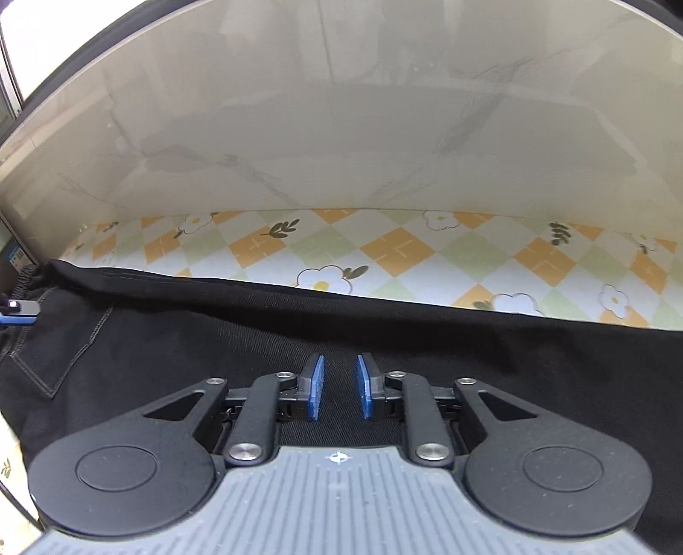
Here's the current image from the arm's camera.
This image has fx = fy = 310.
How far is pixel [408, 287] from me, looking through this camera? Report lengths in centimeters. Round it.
27 cm

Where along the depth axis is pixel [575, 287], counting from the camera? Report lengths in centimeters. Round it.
24 cm

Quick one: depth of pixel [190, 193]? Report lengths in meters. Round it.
0.38 m

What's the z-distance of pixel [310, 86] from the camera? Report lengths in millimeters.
252 mm

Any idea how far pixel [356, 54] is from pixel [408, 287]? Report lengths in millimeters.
207 mm

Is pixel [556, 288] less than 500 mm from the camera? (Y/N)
Y

